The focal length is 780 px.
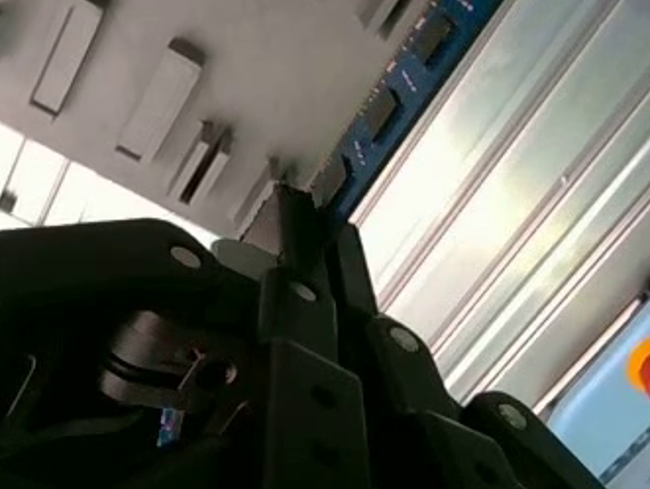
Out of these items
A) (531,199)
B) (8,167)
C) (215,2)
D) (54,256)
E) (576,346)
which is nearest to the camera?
(54,256)

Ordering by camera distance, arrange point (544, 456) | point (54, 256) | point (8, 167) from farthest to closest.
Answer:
point (8, 167) → point (544, 456) → point (54, 256)

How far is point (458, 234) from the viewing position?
1.327 ft

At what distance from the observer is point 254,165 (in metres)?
0.374

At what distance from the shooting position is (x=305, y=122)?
36.6 centimetres

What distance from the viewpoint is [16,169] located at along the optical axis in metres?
0.373

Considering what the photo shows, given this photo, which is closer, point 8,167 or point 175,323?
point 175,323

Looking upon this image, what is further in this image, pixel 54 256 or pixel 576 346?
pixel 576 346

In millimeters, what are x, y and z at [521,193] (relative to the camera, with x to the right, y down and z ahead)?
(96, -25, 397)

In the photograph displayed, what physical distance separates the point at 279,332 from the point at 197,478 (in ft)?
0.102

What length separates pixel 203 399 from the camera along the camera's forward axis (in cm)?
11.3

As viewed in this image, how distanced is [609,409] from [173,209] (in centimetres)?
25.1

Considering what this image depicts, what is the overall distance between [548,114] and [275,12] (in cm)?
13.6

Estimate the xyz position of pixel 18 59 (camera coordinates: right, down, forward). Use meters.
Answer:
(-0.137, -0.083, 0.343)

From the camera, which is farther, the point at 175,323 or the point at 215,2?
the point at 215,2

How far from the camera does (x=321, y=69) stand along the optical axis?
13.97 inches

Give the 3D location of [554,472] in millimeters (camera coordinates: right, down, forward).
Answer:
(34, 34, 118)

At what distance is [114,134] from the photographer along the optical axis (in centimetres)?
36.1

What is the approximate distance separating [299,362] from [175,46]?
10.67 inches

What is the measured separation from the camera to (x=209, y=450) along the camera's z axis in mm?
88

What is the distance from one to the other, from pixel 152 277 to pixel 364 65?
0.874 ft

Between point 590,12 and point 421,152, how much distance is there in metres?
0.093

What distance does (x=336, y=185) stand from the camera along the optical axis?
0.560 feet
